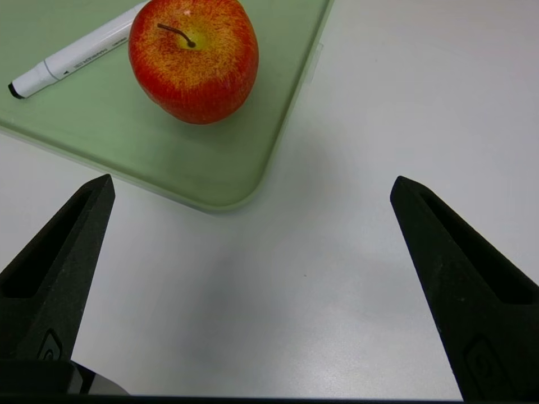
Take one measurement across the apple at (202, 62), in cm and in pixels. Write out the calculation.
Real span ≈ 7.4 cm
Edge pixels: (130, 62), (257, 62)
Span in pixels = 257 - 130 = 127 px
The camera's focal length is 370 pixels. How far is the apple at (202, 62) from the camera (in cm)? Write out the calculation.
Distance from the camera = focal length × real span / span in pixels = 370 × 7.4 / 127 = 21.6 cm
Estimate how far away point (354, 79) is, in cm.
25.4
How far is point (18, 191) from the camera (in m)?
0.292
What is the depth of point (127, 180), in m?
0.268
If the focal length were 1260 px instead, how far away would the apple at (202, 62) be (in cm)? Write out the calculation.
Distance from the camera = focal length × real span / span in pixels = 1260 × 7.4 / 127 = 73.4 cm
